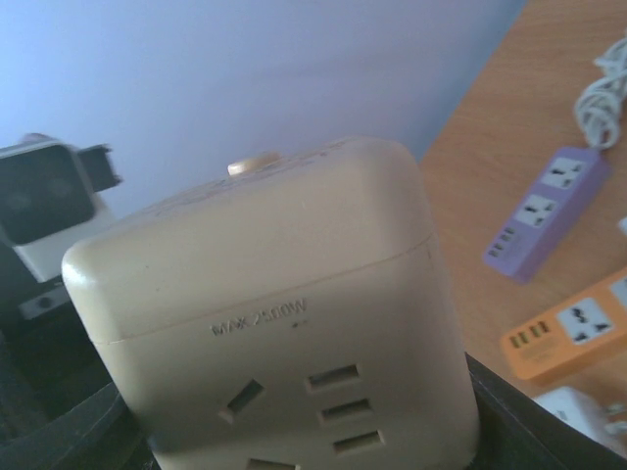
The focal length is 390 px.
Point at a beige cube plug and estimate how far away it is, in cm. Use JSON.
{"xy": [266, 312], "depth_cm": 5.8}
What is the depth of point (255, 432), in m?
0.066
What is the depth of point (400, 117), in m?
0.683
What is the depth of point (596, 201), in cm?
40.6
